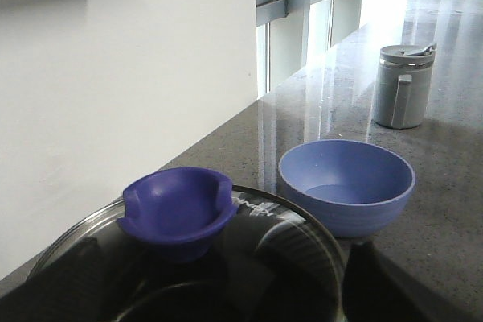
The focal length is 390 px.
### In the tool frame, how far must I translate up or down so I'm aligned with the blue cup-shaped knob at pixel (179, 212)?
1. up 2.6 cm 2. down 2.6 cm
2. down 2.6 cm

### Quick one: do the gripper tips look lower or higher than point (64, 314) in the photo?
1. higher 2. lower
1. higher

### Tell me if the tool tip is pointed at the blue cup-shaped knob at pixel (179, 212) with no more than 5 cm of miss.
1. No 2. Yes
2. Yes

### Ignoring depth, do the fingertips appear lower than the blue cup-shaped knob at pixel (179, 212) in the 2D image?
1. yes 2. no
1. yes

